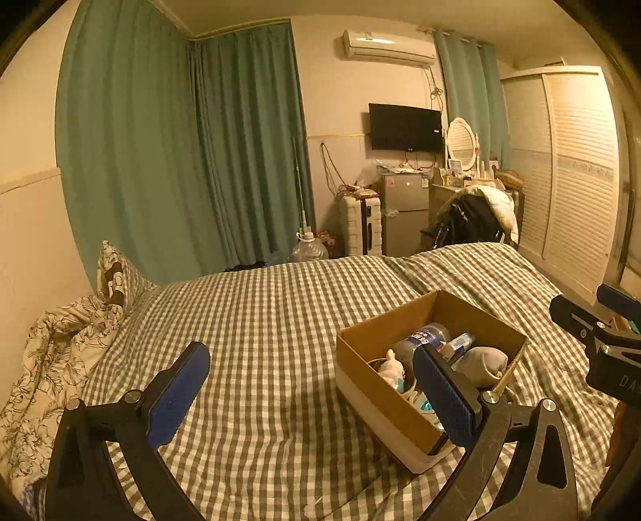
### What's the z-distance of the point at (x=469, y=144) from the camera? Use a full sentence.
The camera is separated from the point at (x=469, y=144) by 175.2 cm.

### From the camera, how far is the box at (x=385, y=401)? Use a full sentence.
The distance from the camera to the box at (x=385, y=401) is 20.9 cm.

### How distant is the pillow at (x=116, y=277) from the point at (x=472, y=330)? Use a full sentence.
Between the point at (x=472, y=330) and the pillow at (x=116, y=277), the distance is 73.1 cm.

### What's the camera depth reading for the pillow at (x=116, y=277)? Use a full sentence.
The range from the camera to the pillow at (x=116, y=277) is 45.9 cm.

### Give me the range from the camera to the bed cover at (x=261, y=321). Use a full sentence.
The camera sees the bed cover at (x=261, y=321) at a depth of 48.6 cm.

